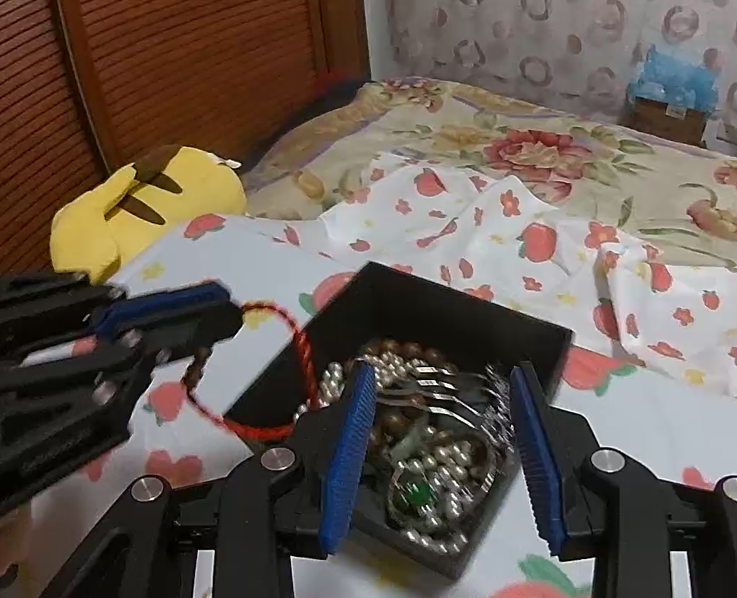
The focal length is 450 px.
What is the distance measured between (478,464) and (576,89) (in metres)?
1.966

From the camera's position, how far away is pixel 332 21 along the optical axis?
1.151 m

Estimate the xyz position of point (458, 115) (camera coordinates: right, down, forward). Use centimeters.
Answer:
(24.3, -52.1, 116.6)

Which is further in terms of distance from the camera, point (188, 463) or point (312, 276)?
point (312, 276)

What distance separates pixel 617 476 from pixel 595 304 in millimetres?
600

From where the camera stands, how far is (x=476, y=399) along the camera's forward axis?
23.1 centimetres

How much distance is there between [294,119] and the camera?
1.141m

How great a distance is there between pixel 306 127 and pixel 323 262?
0.850 meters

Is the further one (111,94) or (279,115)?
(279,115)

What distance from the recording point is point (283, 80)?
111.3 cm

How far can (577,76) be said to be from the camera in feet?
5.313

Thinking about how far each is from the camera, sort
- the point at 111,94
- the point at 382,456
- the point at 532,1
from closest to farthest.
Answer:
the point at 382,456 < the point at 111,94 < the point at 532,1

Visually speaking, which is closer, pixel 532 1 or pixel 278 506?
pixel 278 506

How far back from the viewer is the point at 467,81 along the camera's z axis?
1.955 meters

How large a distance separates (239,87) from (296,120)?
0.194 meters

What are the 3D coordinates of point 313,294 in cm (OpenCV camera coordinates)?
(-4.2, -0.3, 34.0)

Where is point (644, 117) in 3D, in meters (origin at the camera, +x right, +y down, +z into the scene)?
(1.034, -0.691, 1.348)

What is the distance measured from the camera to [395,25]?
194.9 cm

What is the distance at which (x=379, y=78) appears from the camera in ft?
7.259

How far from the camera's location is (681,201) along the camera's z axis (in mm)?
792

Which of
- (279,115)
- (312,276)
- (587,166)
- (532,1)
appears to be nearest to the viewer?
(312,276)

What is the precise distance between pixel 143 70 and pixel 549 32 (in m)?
1.625

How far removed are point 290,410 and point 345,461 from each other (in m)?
0.164
